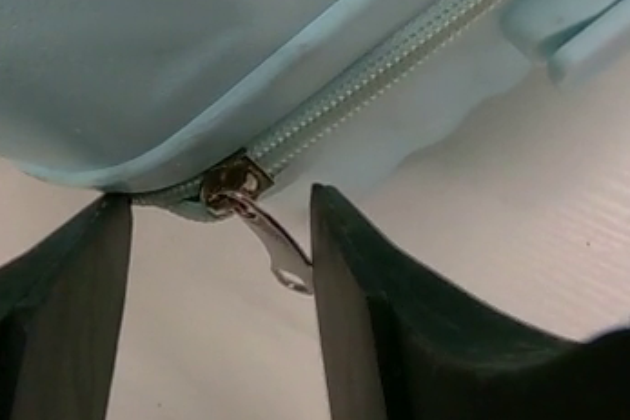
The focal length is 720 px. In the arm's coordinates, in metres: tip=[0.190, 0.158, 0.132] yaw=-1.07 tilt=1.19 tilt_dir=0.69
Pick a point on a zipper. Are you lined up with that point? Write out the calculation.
Zipper: at (251, 171)
Going straight down, the gripper lands at: (219, 201)
Error right in the picture ~ 0.010 m
Error up in the picture ~ 0.005 m
Picture right, in the arm's axes = (cos(yaw), sin(yaw)) = (cos(-1.07), sin(-1.07)) = (0.480, -0.877)
Picture up, in the arm's axes = (-sin(yaw), cos(yaw)) = (0.877, 0.480)
Move = error right * picture right + error up * picture up = 0.010 * (0.480, -0.877) + 0.005 * (0.877, 0.480) = (0.009, -0.006) m
Target = tip + move = (0.190, 0.158) + (0.009, -0.006) = (0.199, 0.152) m
Length of the move = sqrt(0.009**2 + (-0.006)**2) = 0.011 m
Lined up (within 0.02 m)? 0.011 < 0.02, so yes
